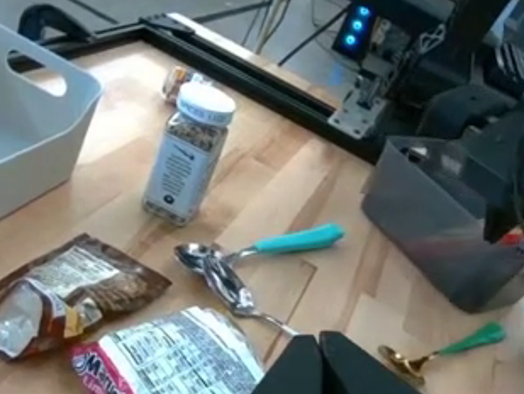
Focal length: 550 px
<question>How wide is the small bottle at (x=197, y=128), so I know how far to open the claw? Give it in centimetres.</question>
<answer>About 4.4 cm across.</answer>
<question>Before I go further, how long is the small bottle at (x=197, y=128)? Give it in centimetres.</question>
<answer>Approximately 11.2 cm.</answer>
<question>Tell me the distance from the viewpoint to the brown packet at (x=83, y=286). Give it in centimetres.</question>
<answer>35.1 cm.</answer>
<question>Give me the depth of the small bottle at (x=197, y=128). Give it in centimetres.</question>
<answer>41.1 cm from the camera.</answer>
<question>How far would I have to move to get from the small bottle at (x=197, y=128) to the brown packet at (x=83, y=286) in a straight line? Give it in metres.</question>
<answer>Approximately 0.145 m.</answer>
